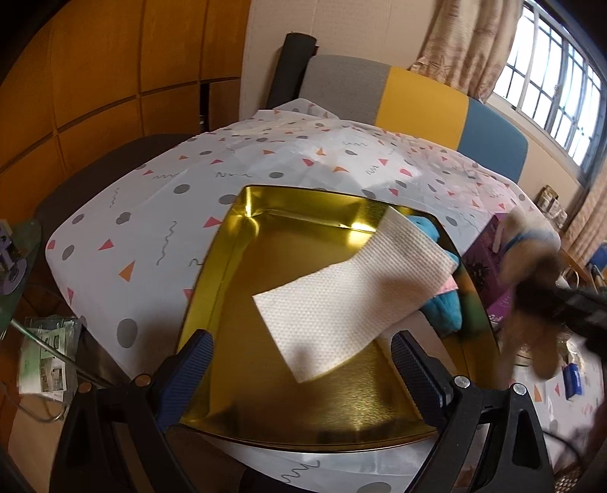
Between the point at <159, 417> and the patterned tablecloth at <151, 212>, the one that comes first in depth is the point at <159, 417>.
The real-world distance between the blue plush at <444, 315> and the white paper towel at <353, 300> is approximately 10 cm.
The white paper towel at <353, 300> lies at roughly 23 cm from the camera.
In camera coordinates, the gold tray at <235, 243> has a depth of 28 cm.
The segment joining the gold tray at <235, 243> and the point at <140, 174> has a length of 36 cm.
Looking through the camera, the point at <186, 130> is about 93 cm away.
